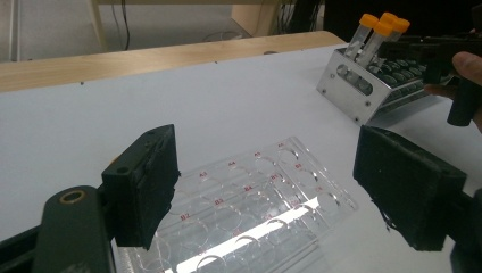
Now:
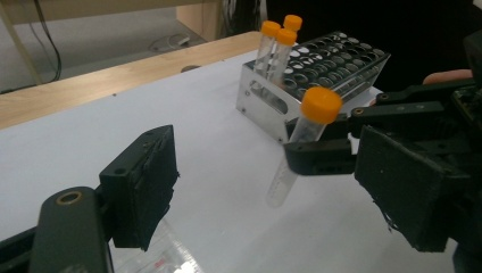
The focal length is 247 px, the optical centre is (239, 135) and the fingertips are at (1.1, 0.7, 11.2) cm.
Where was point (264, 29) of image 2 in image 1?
[364, 20]
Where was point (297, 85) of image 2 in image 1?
[383, 72]
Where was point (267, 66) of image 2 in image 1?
[356, 54]
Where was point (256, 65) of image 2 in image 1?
[346, 52]
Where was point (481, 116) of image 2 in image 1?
out of view
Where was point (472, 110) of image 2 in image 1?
out of view
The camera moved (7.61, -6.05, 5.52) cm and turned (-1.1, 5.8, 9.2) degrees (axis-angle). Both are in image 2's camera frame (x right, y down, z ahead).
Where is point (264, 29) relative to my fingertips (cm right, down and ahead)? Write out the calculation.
Same point in image 1: (364, 20)
Lens distortion: small
With the camera's turn undone = (364, 20) rotated by (1.1, -5.8, -9.2) degrees = (316, 3)
Disparity in x = 316 - 264 = 52 px
Pixels from centre = 316 - 239 = 77 px
Depth = (focal length · move right - pixels from centre · move ahead) / disparity = (247 · 7.61 - 77 · 5.52) / 52 = (1879.67 - 425.04) / 52 = 1454.63 / 52 = 28.0 cm
Right of the camera = (x - centre x) · depth / focal length = (264 - 239) · 28.0 / 247 = 2.8 cm
Down from the camera = (y - centre y) · depth / focal length = (29 - 135) · 28.0 / 247 = -12.0 cm
Offset = (right, down, depth) - fingertips = (2.8, -12.0, 28.0) - (1.1, 0.7, 11.2) = (1.7, -12.7, 16.8) cm
Between the fingers? no
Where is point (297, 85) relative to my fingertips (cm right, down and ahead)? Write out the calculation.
Same point in image 1: (383, 72)
Lens distortion: small
With the camera's turn undone = (383, 72) rotated by (1.1, -5.8, -9.2) degrees = (341, 51)
Disparity in x = 341 - 297 = 44 px
Pixels from centre = 341 - 239 = 102 px
Depth = (focal length · move right - pixels from centre · move ahead) / disparity = (247 · 7.61 - 102 · 5.52) / 44 = (1879.67 - 563.04) / 44 = 1316.63 / 44 = 29.9 cm
Right of the camera = (x - centre x) · depth / focal length = (297 - 239) · 29.9 / 247 = 7.0 cm
Down from the camera = (y - centre y) · depth / focal length = (85 - 135) · 29.9 / 247 = -6.1 cm
Offset = (right, down, depth) - fingertips = (7.0, -6.1, 29.9) - (1.1, 0.7, 11.2) = (5.9, -6.8, 18.7) cm
Between the fingers? no
